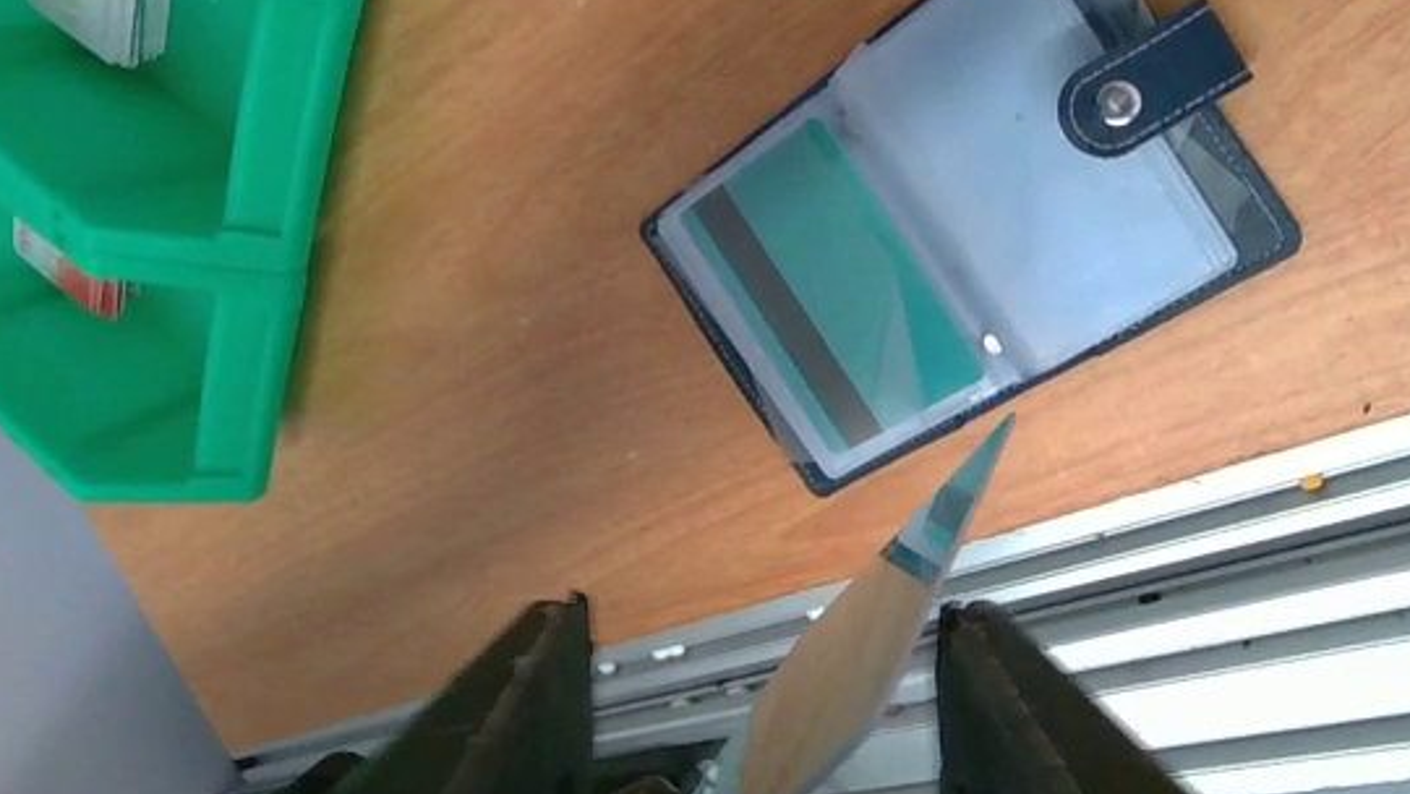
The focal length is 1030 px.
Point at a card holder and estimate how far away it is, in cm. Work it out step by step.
Pixel: (1017, 181)
Opposite edges: (724, 363), (1228, 37)
Apparent size = √((1228 − 724)² + (363 − 37)²) = 600 px
True size ≈ 16.6 cm
Depth = focal length × true size ÷ apparent size = 1030 × 16.6 ÷ 600 = 28.5 cm
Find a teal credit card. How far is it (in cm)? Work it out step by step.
Pixel: (836, 301)
Opposite edges: (745, 162), (913, 417)
Apparent size = √((913 − 745)² + (417 − 162)²) = 305 px
True size ≈ 8.7 cm
Depth = focal length × true size ÷ apparent size = 1030 × 8.7 ÷ 305 = 29.4 cm
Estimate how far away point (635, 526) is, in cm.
37.0
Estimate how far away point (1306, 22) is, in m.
0.228
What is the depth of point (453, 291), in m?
0.376
